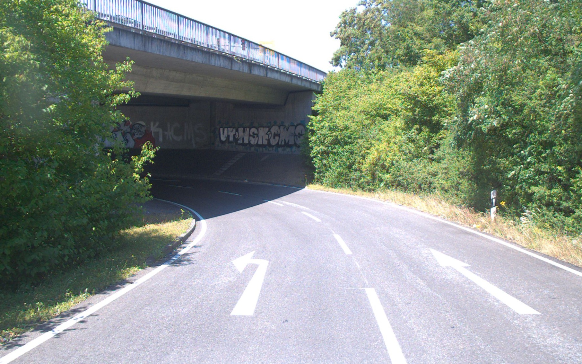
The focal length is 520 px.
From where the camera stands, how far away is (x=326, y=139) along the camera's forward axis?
96.1 feet

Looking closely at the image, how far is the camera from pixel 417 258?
385 inches

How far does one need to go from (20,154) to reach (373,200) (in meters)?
16.2

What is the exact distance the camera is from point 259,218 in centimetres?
1769

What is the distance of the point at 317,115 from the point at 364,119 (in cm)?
1010

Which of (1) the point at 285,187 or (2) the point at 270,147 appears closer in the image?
(1) the point at 285,187

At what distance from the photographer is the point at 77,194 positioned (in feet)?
28.3

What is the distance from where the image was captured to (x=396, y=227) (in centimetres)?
1426

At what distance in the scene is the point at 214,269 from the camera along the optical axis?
8.77 meters

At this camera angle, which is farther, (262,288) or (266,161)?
(266,161)

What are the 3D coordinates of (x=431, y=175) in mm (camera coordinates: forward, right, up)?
(20958, 5704, 234)

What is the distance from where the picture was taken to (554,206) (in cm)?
1154

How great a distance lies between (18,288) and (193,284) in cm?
272

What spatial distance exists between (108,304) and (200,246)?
5.27 m

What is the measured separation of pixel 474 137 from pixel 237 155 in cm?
2772

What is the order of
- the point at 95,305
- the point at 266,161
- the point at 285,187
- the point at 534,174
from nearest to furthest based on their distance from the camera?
the point at 95,305
the point at 534,174
the point at 285,187
the point at 266,161

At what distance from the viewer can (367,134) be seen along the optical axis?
2759cm

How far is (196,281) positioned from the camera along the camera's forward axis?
7711 millimetres

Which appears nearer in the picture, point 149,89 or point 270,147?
point 149,89

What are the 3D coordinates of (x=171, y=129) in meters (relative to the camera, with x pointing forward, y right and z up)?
(46.30, -10.69, 4.42)

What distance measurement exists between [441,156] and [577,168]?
1027 centimetres

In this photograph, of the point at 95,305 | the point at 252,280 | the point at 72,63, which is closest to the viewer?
the point at 95,305

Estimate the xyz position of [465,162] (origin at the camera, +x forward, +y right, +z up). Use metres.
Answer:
(17.69, 5.97, 0.64)
